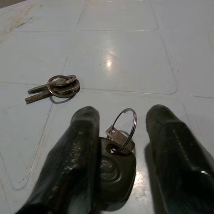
(1) Kindly provide the distance between the surface at (113, 67) and the surface at (181, 38). Tell me briefly.
Solution: Approximately 0.10 m.
(2) Camera distance of the surface at (18, 199)? Tell me briefly.
Solution: Somewhere near 0.10 m.
(3) camera to the surface at (113, 67) distance pls
Tell me briefly.
Solution: Around 0.19 m.
(4) Which one is closer to the lens, the surface at (153, 80) or the surface at (181, 38), in this image? Answer in a sentence.
Solution: The surface at (153, 80) sits closer.
(5) How far is the surface at (18, 199) away from the surface at (7, 18)? Tell me briefly.
Solution: roughly 0.32 m
(6) what depth is the surface at (49, 32) at
Tell me briefly.
Solution: 0.26 m, roughly.
